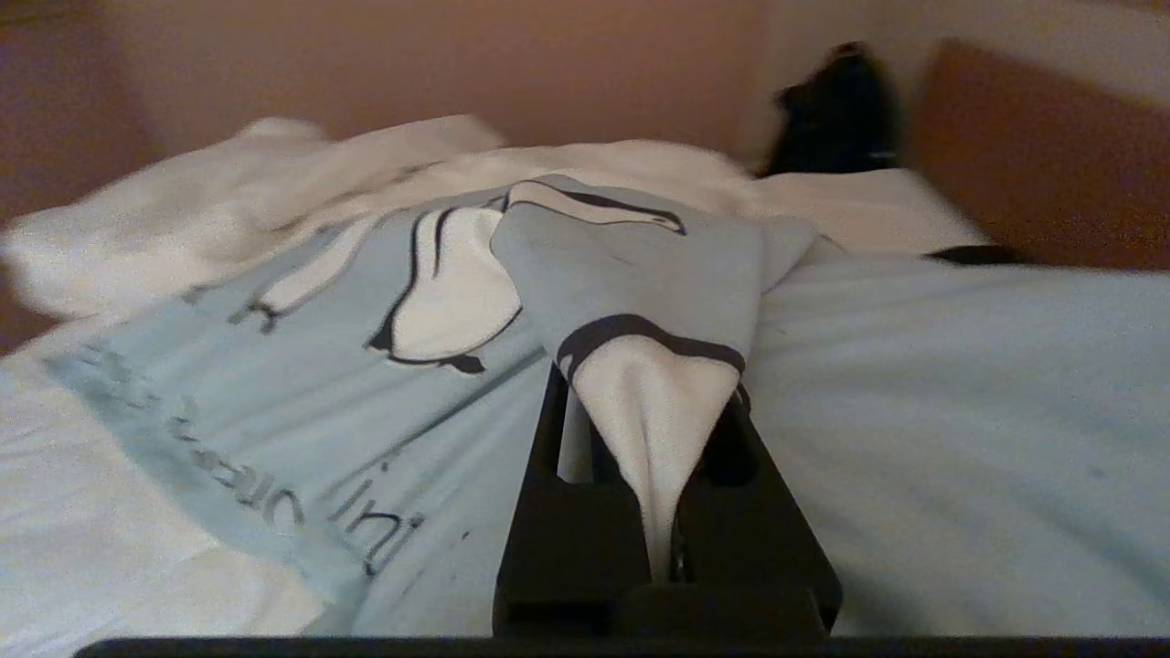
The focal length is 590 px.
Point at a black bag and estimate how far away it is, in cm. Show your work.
Pixel: (838, 131)
Edge pixels: (781, 109), (893, 105)
Apparent size = √((893 − 781)² + (109 − 105)²) = 112 px
True size ≈ 30.5 cm
Depth = focal length × true size ÷ apparent size = 590 × 30.5 ÷ 112 = 160.7 cm
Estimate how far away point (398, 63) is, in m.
2.13
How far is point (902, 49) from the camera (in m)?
1.59
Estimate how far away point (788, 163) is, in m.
1.80
